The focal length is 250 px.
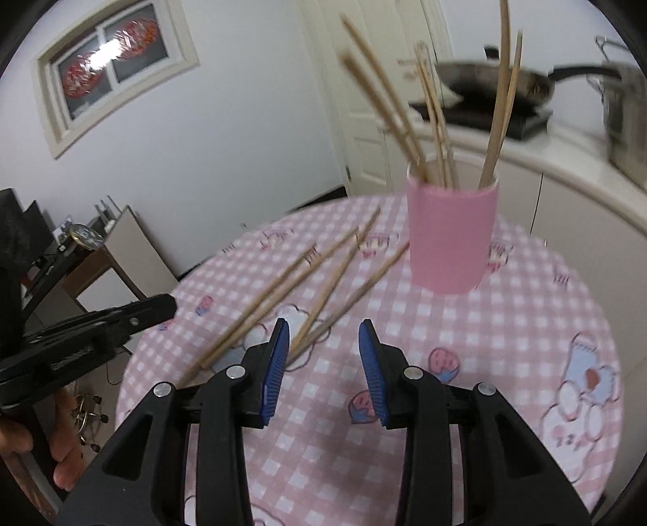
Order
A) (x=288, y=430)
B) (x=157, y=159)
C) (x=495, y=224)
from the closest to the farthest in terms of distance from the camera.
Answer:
(x=288, y=430)
(x=495, y=224)
(x=157, y=159)

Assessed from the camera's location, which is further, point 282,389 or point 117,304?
point 117,304

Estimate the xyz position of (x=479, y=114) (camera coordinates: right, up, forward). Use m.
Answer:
(0.297, 0.281, 0.341)

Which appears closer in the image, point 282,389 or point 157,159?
point 282,389

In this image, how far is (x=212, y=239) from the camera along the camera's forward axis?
153.5 centimetres

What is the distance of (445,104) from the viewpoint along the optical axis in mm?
429

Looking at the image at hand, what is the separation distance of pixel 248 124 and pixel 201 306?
136.1 cm

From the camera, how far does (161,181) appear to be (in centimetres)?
119.1

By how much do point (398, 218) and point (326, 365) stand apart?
0.717 ft

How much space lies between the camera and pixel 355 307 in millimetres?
236

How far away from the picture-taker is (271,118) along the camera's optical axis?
4.366 ft

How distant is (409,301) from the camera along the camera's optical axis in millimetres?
224

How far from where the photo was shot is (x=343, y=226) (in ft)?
1.126

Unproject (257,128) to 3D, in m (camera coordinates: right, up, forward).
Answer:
(-0.394, 0.819, 1.324)

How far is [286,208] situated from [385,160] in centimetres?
120.0

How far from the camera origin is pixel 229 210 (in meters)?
1.503

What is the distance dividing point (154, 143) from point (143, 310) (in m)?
1.442
